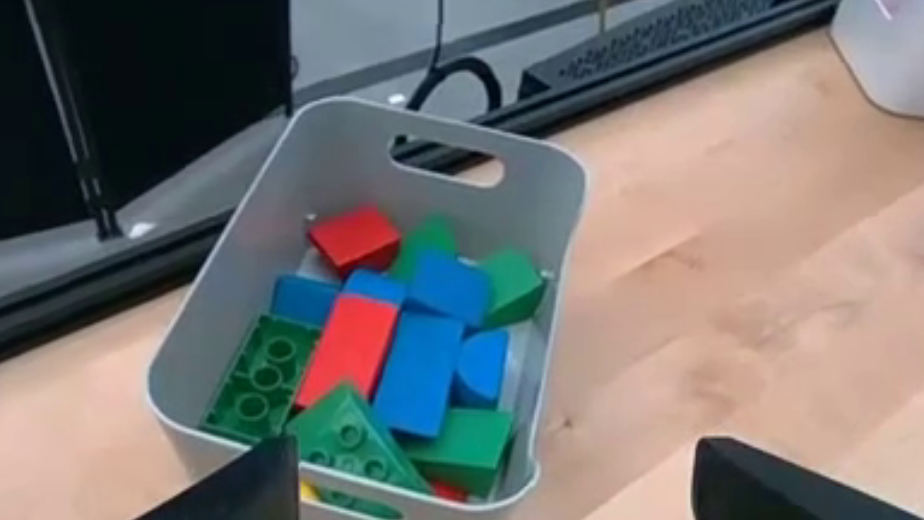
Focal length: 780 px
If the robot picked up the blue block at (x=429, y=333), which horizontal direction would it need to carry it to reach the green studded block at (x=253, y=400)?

left

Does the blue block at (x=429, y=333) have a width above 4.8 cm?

nope

